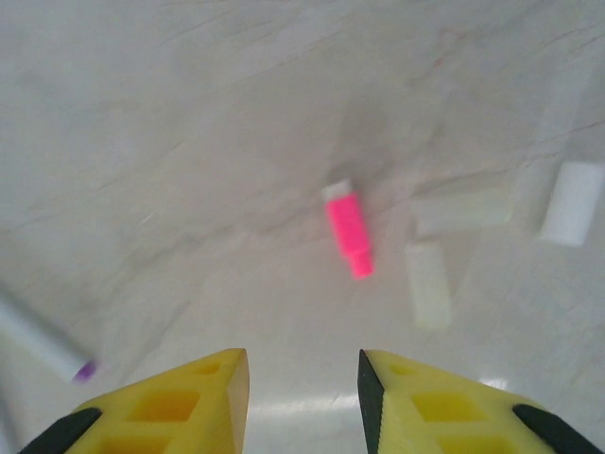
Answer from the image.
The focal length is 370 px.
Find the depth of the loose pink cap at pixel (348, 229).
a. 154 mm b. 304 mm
a. 154 mm
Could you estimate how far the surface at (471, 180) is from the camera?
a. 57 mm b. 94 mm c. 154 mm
c. 154 mm
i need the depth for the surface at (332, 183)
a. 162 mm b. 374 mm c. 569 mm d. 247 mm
a. 162 mm
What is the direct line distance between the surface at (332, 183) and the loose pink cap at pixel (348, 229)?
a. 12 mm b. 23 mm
b. 23 mm
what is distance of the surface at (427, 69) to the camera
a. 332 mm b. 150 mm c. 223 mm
b. 150 mm
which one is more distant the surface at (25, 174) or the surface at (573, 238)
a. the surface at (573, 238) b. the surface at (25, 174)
b. the surface at (25, 174)
